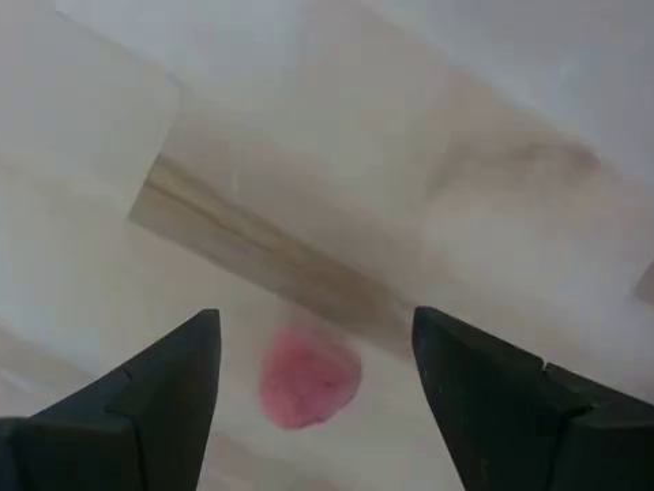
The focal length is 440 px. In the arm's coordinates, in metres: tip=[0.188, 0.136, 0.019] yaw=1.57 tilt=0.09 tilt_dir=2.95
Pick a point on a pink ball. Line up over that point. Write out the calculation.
Pink ball: at (311, 367)
Spot straight below the gripper: (306, 275)
Offset right in the image ≈ 0.002 m
Offset up in the image ≈ -0.032 m
Image right, in the arm's axes = (cos(yaw), sin(yaw)) = (cos(1.57), sin(1.57)) = (0.001, 1.000)
Image up, in the arm's axes = (-sin(yaw), cos(yaw)) = (-1.000, 0.001)
Move = offset right * image right + offset up * image up = 0.002 * (0.001, 1.000) + (-0.032) * (-1.000, 0.001) = (0.032, 0.002) m
Goal = tip + move = (0.188, 0.136) + (0.032, 0.002) = (0.220, 0.138) m
Length of the move = sqrt(0.032^2 + 0.002^2) = 0.032 m
Lined up before the move (within 0.02 m)? 0.032 >= 0.02, so no
